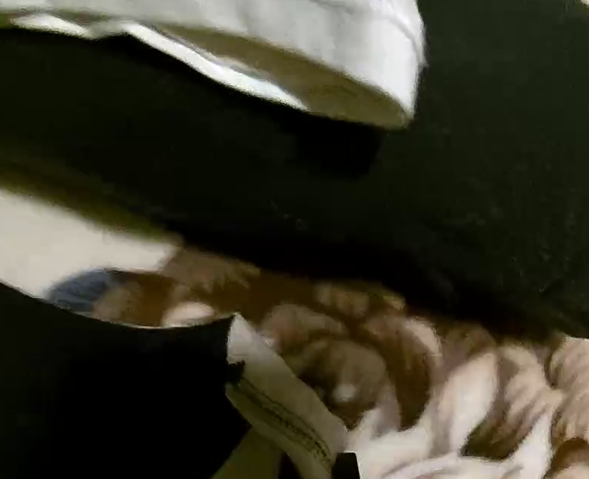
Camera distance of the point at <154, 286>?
~17.3 cm.
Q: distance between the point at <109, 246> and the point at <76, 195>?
~3.6 cm.
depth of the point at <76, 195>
~19.7 cm.
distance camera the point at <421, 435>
~13.6 cm.
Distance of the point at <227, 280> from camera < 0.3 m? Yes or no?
Yes.
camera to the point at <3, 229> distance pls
~19.3 cm.
